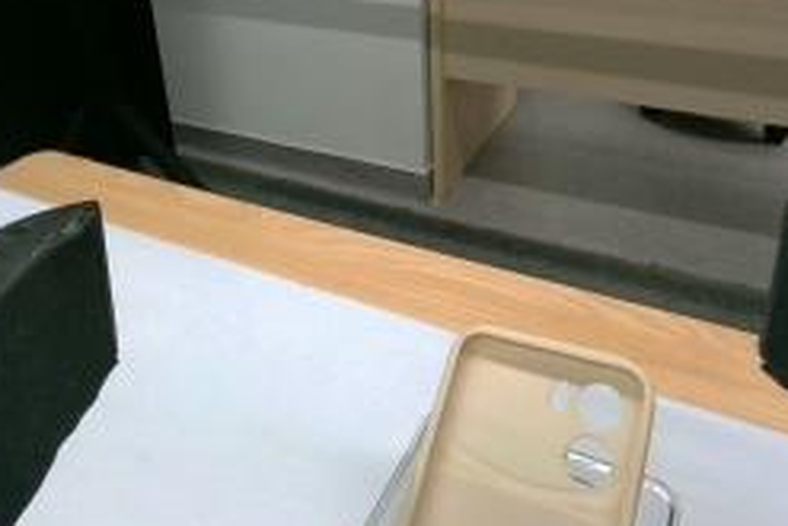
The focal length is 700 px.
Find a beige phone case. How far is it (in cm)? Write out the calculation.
Location: (543, 400)
Edges: (428, 441), (640, 486)
Span in the image = sqrt((640 - 428)^2 + (486 - 441)^2) = 217 px
Physical span: about 8.0 cm
Distance from the camera = focal length * physical span / span in the image = 700 * 8.0 / 217 = 25.8 cm
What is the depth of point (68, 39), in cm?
159.0
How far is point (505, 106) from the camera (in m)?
2.031
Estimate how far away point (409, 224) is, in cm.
167.2
